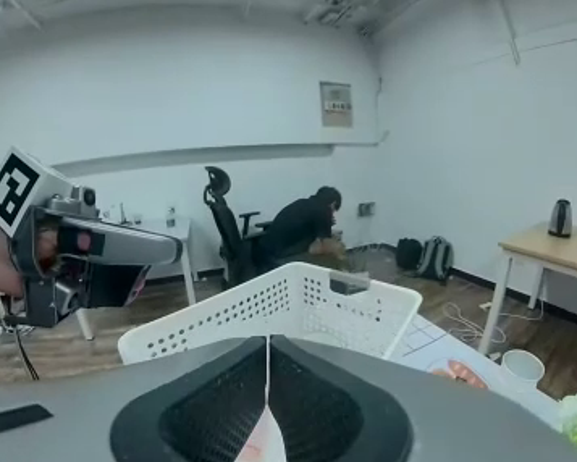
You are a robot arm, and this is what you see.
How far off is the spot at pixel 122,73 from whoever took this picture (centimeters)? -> Estimated at 189.1 centimeters.
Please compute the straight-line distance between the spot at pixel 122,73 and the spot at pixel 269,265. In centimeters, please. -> They're about 243.1 centimeters apart.
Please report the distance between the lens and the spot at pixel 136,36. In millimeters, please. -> The depth is 1839 millimeters.
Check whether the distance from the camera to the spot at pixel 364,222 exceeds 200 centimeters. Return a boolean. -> true
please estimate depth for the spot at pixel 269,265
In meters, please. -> Maybe 1.613 meters.
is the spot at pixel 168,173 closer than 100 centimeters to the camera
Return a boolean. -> false
